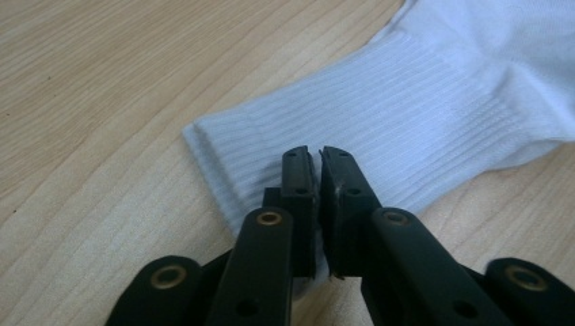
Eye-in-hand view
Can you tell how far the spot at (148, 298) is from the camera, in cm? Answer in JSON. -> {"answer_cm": 5.3}
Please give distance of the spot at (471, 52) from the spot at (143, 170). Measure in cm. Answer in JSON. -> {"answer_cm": 15.2}
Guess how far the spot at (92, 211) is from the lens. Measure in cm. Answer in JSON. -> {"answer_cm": 11.4}
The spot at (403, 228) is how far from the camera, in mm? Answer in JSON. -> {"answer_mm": 66}
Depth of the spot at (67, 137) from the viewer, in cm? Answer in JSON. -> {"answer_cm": 12.3}
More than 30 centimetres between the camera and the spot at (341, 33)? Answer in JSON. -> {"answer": false}
